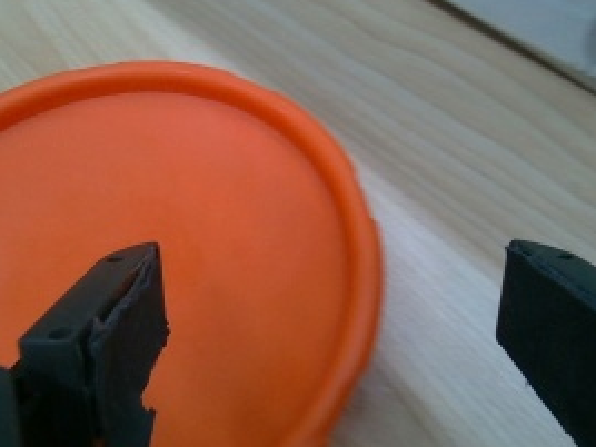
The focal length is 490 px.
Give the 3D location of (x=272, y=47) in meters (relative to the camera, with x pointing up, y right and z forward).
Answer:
(0.071, -0.010, 0.196)

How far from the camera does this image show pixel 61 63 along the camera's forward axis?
19.5 centimetres

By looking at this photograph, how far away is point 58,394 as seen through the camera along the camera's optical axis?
0.061 meters

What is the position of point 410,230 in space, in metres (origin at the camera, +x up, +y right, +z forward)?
(-0.002, 0.036, 0.154)

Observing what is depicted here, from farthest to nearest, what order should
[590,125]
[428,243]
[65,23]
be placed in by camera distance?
1. [65,23]
2. [590,125]
3. [428,243]

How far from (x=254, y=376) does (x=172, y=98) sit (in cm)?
10.4

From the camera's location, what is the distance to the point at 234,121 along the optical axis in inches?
6.65

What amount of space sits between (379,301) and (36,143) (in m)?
0.128

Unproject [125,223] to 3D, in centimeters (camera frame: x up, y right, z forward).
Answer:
(0.0, -5.4, 15.1)

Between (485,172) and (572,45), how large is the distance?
0.188 feet

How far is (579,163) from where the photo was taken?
165mm

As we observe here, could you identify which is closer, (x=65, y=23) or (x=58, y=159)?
(x=58, y=159)

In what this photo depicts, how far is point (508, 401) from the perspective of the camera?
0.128 meters

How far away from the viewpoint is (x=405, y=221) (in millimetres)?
156

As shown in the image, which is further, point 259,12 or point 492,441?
point 259,12

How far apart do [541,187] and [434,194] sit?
1.39 inches

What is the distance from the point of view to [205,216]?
151 mm

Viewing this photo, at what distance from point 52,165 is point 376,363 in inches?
4.89

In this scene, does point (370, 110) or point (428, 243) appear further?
point (370, 110)

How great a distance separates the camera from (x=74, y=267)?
0.460 ft

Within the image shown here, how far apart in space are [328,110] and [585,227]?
0.310 ft

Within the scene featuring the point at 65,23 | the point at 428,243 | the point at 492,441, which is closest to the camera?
the point at 492,441

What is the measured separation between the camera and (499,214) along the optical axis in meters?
0.156
